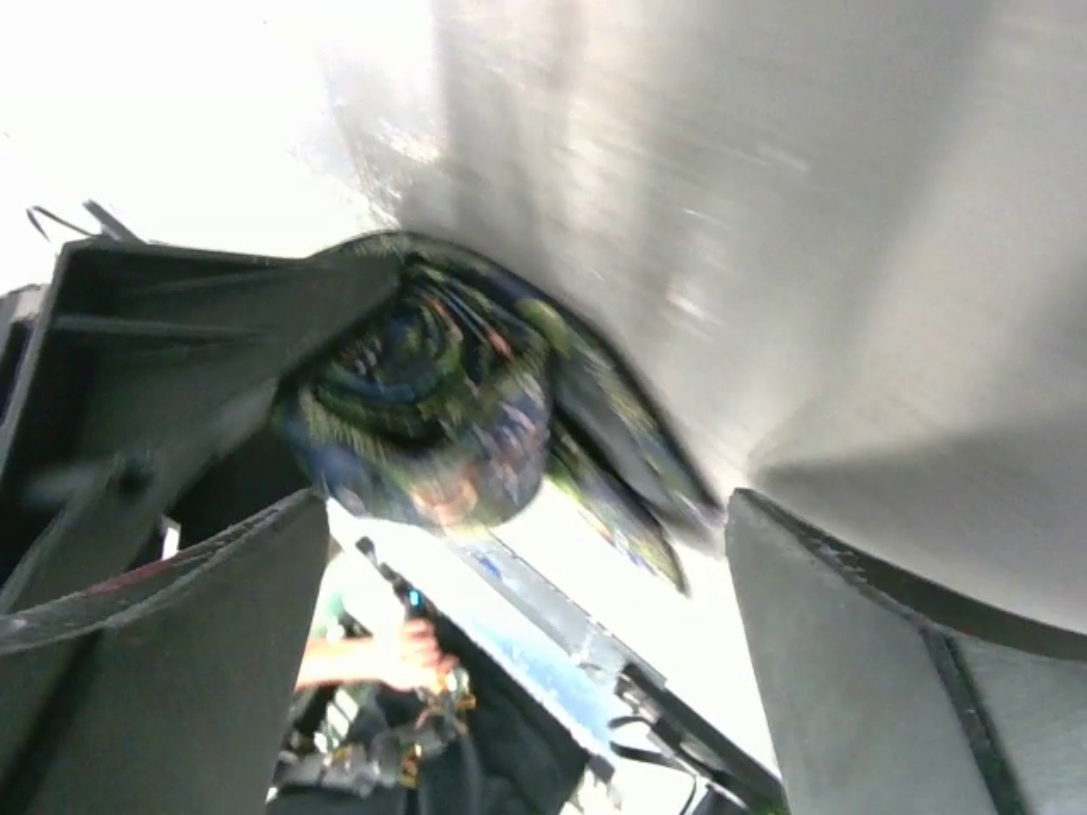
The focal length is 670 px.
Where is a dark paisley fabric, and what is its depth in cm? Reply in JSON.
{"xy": [469, 394], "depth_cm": 15.9}
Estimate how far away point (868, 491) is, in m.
0.12
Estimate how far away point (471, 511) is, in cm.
16.5
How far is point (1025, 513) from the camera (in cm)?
9.9
